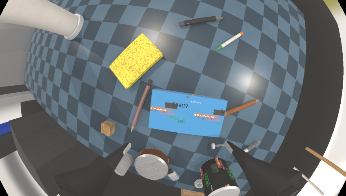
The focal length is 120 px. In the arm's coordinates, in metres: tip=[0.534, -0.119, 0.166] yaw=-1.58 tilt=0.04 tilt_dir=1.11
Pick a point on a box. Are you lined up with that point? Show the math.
Box: pixel (186, 113)
Where the gripper would land: (179, 114)
Error right in the image ≈ 0.014 m
Error up in the image ≈ 0.002 m
Image right, in the arm's axes = (cos(yaw), sin(yaw)) = (cos(-1.58), sin(-1.58)) = (-0.009, -1.000)
Image up, in the arm's axes = (-sin(yaw), cos(yaw)) = (1.000, -0.009)
Move = error right × image right + error up × image up = 0.014 × (-0.009, -1.000) + 0.002 × (1.000, -0.009) = (0.002, -0.014) m
Goal = tip + move = (0.534, -0.119) + (0.002, -0.014) = (0.536, -0.133) m
Length of the move = √(0.002² + (-0.014)²) = 0.014 m
Lined up (within 0.02 m)? 0.014 < 0.02, so yes
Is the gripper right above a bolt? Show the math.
Bolt: pixel (214, 145)
Where the gripper would land: (179, 114)
Error right in the image ≈ 0.081 m
Error up in the image ≈ -0.085 m
Image right, in the arm's axes = (cos(yaw), sin(yaw)) = (cos(-1.58), sin(-1.58)) = (-0.009, -1.000)
Image up, in the arm's axes = (-sin(yaw), cos(yaw)) = (1.000, -0.009)
Move = error right × image right + error up × image up = 0.081 × (-0.009, -1.000) + (-0.085) × (1.000, -0.009) = (-0.086, -0.080) m
Goal = tip + move = (0.534, -0.119) + (-0.086, -0.080) = (0.448, -0.199) m
Length of the move = √((-0.086)² + (-0.080)²) = 0.117 m
Lined up (within 0.02 m)? 0.117 ≥ 0.02, so no
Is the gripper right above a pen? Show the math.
Pen: pixel (241, 107)
Where the gripper would land: (179, 114)
Error right in the image ≈ 0.139 m
Error up in the image ≈ 0.003 m
Image right, in the arm's axes = (cos(yaw), sin(yaw)) = (cos(-1.58), sin(-1.58)) = (-0.009, -1.000)
Image up, in the arm's axes = (-sin(yaw), cos(yaw)) = (1.000, -0.009)
Move = error right × image right + error up × image up = 0.139 × (-0.009, -1.000) + 0.003 × (1.000, -0.009) = (0.002, -0.139) m
Goal = tip + move = (0.534, -0.119) + (0.002, -0.139) = (0.536, -0.258) m
Length of the move = √(0.002² + (-0.139)²) = 0.139 m
Lined up (within 0.02 m)? 0.139 ≥ 0.02, so no
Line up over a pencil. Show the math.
Pencil: pixel (141, 104)
Where the gripper would land: (179, 114)
Error right in the image ≈ -0.082 m
Error up in the image ≈ 0.016 m
Image right, in the arm's axes = (cos(yaw), sin(yaw)) = (cos(-1.58), sin(-1.58)) = (-0.009, -1.000)
Image up, in the arm's axes = (-sin(yaw), cos(yaw)) = (1.000, -0.009)
Move = error right × image right + error up × image up = -0.082 × (-0.009, -1.000) + 0.016 × (1.000, -0.009) = (0.017, 0.082) m
Goal = tip + move = (0.534, -0.119) + (0.017, 0.082) = (0.551, -0.037) m
Length of the move = √(0.017² + 0.082²) = 0.084 m
Lined up already (within 0.02 m)? 0.084 ≥ 0.02, so no
